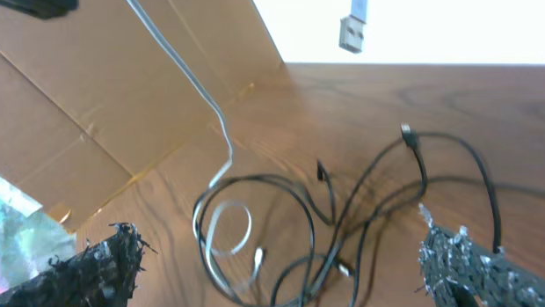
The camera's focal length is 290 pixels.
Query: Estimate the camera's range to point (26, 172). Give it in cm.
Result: The depth is 69.2cm.
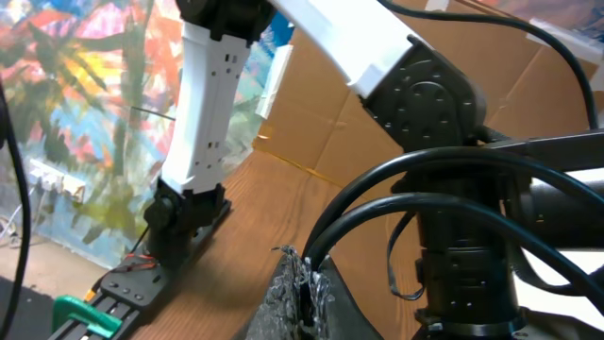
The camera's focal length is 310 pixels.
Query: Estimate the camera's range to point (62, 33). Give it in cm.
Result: The depth is 97.3cm.
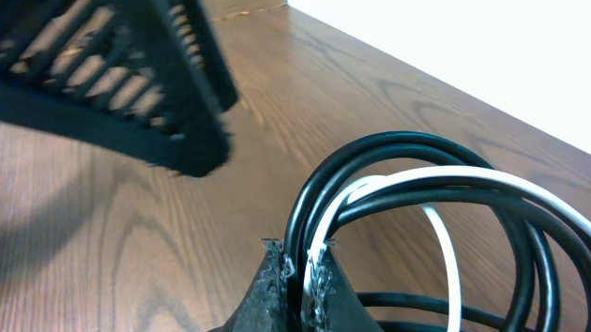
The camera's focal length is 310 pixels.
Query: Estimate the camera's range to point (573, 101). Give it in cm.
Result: The depth is 41.5cm.
